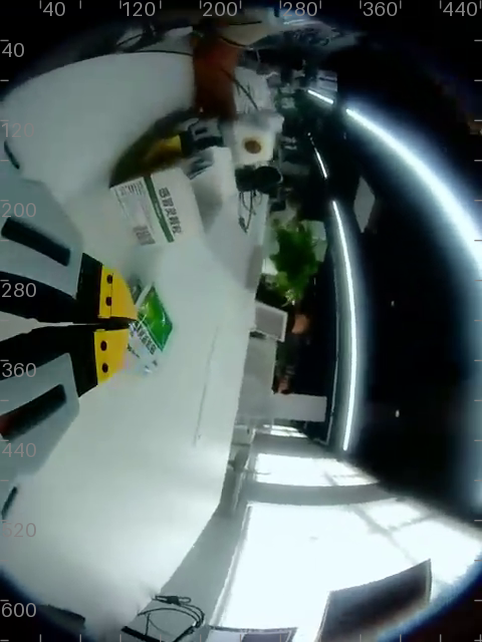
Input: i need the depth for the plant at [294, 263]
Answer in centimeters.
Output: 82.7 cm
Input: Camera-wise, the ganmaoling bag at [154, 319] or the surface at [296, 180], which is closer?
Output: The ganmaoling bag at [154, 319]
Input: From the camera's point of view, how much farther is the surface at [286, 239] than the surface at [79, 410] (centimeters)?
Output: 66.6 cm
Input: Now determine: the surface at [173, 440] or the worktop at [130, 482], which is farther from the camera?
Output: The surface at [173, 440]
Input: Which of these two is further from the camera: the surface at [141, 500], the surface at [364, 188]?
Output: The surface at [364, 188]
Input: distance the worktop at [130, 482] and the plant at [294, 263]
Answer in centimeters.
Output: 88.0 cm
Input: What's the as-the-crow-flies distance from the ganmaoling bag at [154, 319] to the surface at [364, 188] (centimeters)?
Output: 437.4 cm
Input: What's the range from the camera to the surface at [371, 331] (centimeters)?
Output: 306.8 cm
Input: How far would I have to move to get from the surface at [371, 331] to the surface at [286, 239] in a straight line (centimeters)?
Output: 312.4 cm
